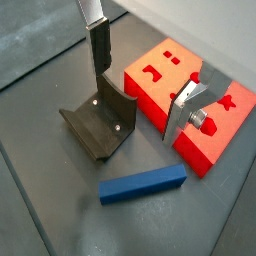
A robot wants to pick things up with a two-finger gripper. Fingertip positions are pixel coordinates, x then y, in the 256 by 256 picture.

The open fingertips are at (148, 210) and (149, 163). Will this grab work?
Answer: Yes

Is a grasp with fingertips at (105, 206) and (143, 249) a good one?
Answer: No

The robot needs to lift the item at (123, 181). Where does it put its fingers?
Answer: [[139, 172], [145, 203]]

